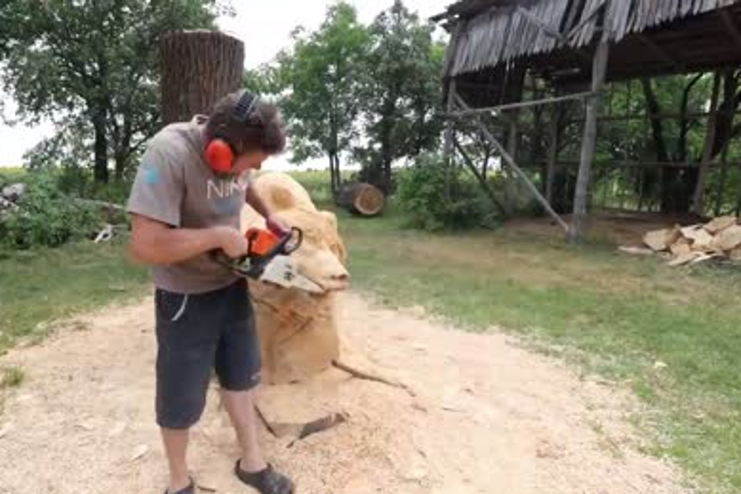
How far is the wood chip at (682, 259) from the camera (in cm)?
736.7
